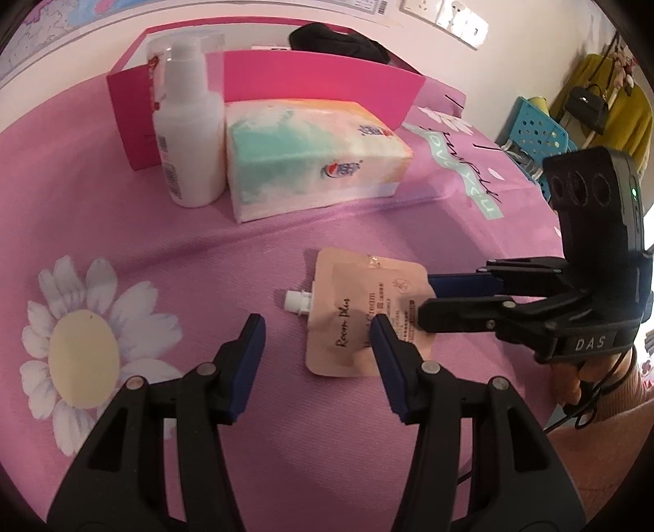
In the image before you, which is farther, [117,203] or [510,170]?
[510,170]

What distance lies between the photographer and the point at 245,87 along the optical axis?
0.146 meters

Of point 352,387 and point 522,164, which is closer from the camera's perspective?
point 352,387

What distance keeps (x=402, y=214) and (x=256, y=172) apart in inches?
4.83

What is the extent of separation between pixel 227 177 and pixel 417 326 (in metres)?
0.154

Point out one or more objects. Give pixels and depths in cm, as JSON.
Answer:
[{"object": "tissue box", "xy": [315, 154], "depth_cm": 13.1}, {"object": "pink box", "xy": [262, 88], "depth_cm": 15.2}, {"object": "peach pouch", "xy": [363, 314], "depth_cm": 12.7}, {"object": "tablecloth", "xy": [164, 253], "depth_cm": 13.0}]

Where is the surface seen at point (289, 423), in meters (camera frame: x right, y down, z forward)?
(-0.013, 0.078, 0.100)

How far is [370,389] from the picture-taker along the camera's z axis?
116 millimetres

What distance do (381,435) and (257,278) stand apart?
0.359ft

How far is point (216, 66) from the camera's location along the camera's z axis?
0.098 meters

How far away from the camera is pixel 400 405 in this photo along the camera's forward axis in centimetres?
6.7

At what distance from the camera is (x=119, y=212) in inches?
5.48

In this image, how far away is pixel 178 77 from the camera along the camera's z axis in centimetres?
8.7

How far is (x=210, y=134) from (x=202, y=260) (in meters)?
0.073

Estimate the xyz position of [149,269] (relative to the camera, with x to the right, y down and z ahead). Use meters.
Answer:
(-0.098, 0.006, 0.125)

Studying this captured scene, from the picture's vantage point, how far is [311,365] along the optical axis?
0.116 m

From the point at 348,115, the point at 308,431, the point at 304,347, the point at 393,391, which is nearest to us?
the point at 393,391

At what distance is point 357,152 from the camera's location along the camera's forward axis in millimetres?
141
